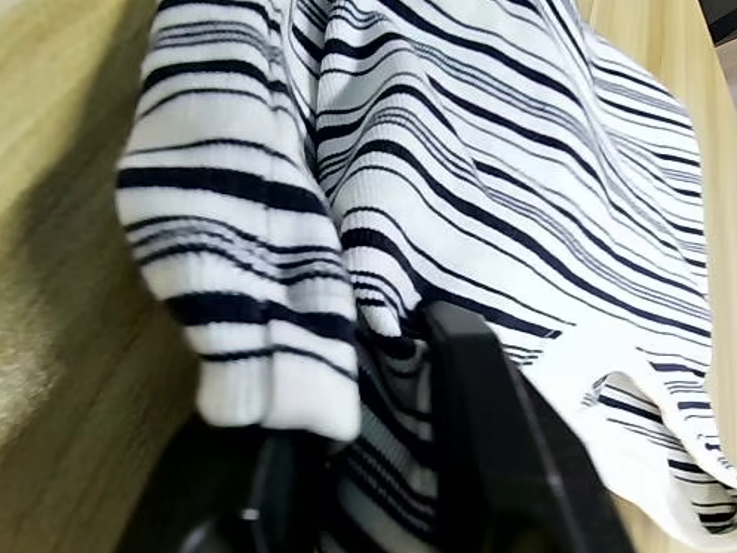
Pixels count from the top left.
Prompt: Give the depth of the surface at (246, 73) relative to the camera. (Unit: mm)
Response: The surface at (246, 73) sits about 74 millimeters away.

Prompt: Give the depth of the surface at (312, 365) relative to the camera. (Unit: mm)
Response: The surface at (312, 365) sits about 62 millimeters away.

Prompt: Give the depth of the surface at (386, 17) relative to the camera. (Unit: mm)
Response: The surface at (386, 17) sits about 115 millimeters away.

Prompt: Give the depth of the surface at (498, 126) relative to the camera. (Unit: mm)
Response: The surface at (498, 126) sits about 131 millimeters away.

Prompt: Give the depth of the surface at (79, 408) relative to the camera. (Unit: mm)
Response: The surface at (79, 408) sits about 70 millimeters away.

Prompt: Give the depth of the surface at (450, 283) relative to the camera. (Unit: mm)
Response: The surface at (450, 283) sits about 100 millimeters away.

